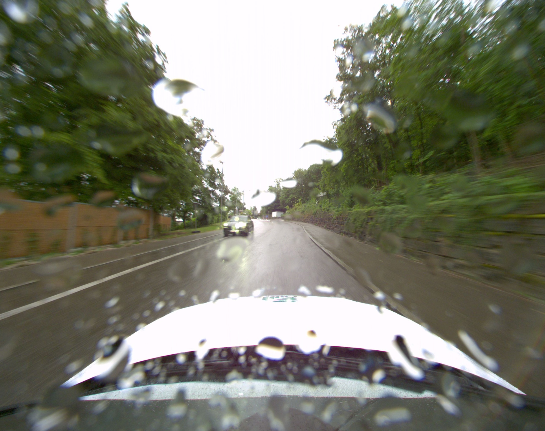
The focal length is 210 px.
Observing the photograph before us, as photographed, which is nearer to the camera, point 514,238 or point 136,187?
point 514,238

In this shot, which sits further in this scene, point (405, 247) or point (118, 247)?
point (118, 247)

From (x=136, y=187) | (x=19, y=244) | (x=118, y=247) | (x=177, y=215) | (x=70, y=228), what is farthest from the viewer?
(x=177, y=215)

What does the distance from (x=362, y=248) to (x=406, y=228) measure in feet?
7.85

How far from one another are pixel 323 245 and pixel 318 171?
70571mm

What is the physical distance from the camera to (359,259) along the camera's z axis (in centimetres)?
719

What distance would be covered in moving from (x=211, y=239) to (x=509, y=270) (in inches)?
535

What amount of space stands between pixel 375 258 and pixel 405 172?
23943 mm

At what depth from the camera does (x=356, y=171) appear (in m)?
29.6

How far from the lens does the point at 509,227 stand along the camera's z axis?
411 centimetres

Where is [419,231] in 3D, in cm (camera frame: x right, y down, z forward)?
(473, 51, 677)

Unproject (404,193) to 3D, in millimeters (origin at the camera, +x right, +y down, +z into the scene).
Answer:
(4837, -800, 7705)

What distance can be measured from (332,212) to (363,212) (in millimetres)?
10412

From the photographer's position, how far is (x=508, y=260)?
4.08 meters

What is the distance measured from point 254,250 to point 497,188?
825cm

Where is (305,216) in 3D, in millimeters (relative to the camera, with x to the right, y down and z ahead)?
(7599, 144, 48334)

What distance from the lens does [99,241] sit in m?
9.64

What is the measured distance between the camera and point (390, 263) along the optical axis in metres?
6.56

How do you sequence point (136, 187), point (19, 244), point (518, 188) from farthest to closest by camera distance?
point (136, 187), point (19, 244), point (518, 188)

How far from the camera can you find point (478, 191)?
17.1 feet

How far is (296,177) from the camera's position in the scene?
7799 centimetres

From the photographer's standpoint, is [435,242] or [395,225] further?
[395,225]

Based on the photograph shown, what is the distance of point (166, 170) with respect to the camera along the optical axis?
12.5 m
